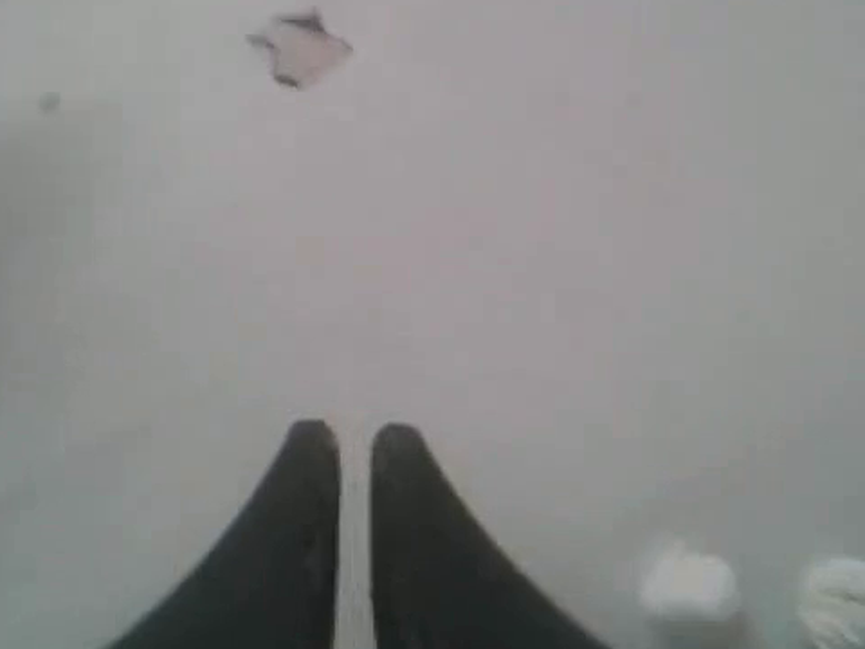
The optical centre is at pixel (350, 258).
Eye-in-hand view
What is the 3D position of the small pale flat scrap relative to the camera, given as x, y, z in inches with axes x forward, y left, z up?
9.4, 0.5, 2.2
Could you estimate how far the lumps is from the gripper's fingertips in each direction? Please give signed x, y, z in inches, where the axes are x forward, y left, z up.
3.4, -3.1, -1.8
